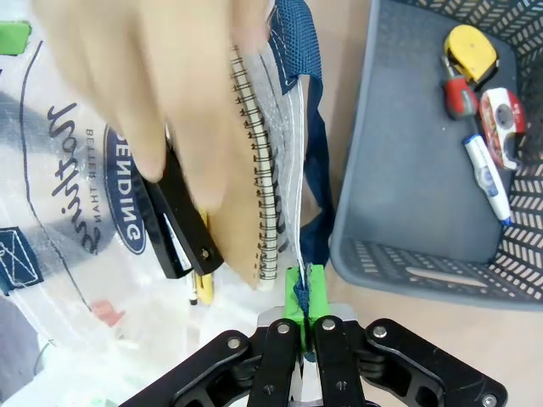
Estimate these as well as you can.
the dark grey basket near (407, 170) depth estimate: 13.2 in
depth at the spot at (450, 168): 13.1 in
the spot at (461, 126) / the dark grey basket near (407, 170) distance: 3.9 in
